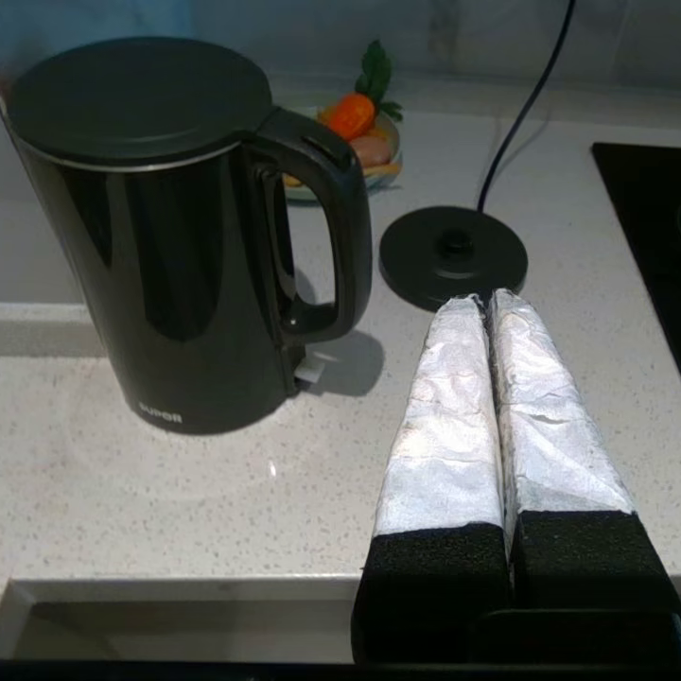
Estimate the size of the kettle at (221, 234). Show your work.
True span: about 25.0 cm
Edges: (137, 38), (291, 395)
Apparent span = sqrt((291 - 137)^2 + (395 - 38)^2) = 389 px
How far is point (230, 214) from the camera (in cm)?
32.7
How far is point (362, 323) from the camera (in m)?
0.534
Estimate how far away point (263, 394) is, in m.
0.441
